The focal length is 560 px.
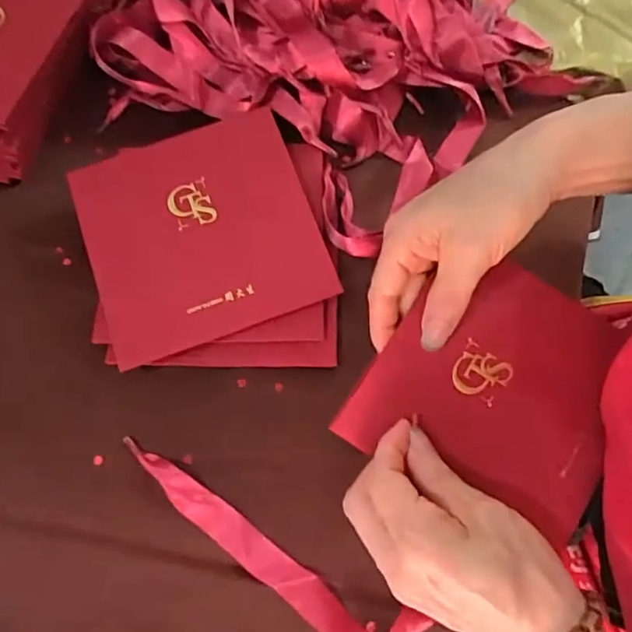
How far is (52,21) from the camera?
0.392 metres

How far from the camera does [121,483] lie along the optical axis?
0.322 meters

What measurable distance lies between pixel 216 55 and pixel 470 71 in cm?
18.0

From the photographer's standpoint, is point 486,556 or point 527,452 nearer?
point 486,556

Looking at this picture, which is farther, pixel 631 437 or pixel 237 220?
pixel 237 220

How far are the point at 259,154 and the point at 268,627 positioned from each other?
0.275 meters

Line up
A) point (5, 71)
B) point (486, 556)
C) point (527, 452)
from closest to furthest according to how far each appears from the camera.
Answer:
point (486, 556)
point (527, 452)
point (5, 71)

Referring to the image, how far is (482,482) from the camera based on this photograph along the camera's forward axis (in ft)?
0.977

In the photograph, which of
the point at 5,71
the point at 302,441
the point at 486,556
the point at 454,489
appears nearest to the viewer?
the point at 486,556

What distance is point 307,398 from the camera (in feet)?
1.110

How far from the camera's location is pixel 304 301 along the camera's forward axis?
0.337 m

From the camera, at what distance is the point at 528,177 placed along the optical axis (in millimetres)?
264

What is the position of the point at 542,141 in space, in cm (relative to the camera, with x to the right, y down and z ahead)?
(10.9, -8.4, 26.9)

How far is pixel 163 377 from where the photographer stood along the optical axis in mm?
336

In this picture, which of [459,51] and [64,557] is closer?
[64,557]

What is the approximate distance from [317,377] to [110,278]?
0.141 meters

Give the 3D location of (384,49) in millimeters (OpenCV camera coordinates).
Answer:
(49, -191, 399)

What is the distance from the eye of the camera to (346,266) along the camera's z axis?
36.7 centimetres

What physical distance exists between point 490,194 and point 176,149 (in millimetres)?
207

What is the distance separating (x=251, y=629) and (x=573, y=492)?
0.186 metres

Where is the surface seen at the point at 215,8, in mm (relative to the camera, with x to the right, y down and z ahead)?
(-68, -208, 376)

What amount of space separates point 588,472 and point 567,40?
315 millimetres

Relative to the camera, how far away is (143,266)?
1.127 ft
